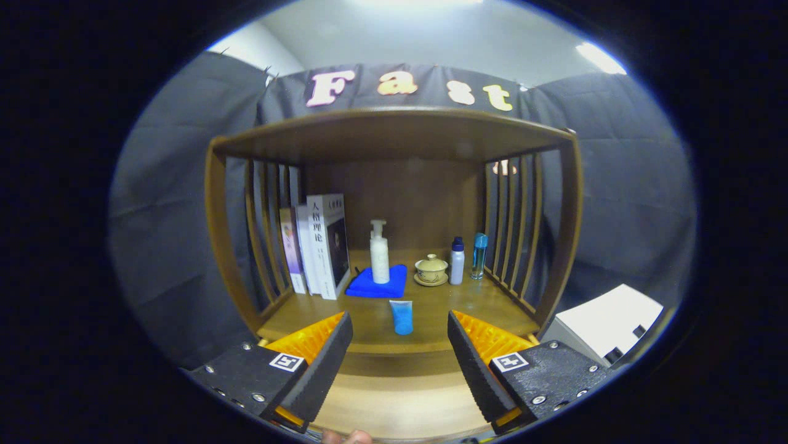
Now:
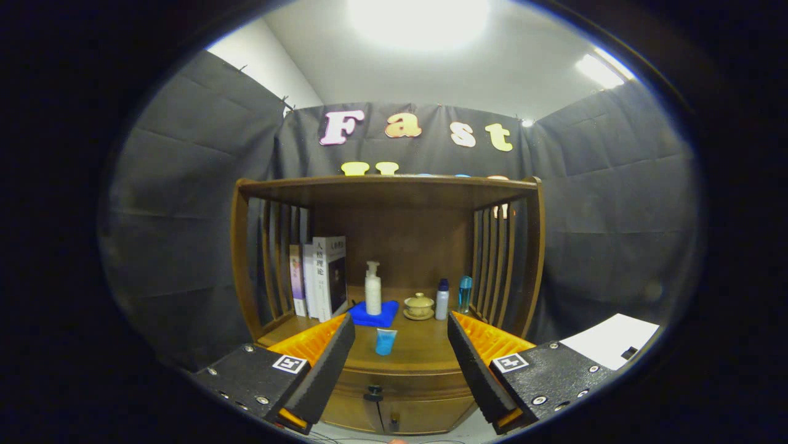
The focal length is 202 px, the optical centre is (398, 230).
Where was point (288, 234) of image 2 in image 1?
[277, 198]
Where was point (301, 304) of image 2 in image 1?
[300, 279]
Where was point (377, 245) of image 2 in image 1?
[379, 203]
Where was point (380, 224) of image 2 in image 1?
[382, 180]
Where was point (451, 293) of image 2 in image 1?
[466, 254]
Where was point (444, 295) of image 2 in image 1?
[459, 255]
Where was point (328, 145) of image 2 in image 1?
[315, 106]
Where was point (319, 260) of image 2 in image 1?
[316, 224]
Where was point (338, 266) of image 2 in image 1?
[337, 229]
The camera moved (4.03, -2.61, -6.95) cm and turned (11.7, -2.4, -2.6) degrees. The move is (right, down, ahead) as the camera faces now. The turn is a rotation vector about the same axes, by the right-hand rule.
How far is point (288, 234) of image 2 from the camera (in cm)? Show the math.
In image 1: (277, 198)
Lens distortion: too large to triangulate
Estimated depth ≈ 47.8 cm
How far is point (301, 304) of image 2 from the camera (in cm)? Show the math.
In image 1: (300, 279)
Lens distortion: too large to triangulate
Estimated depth ≈ 47.4 cm
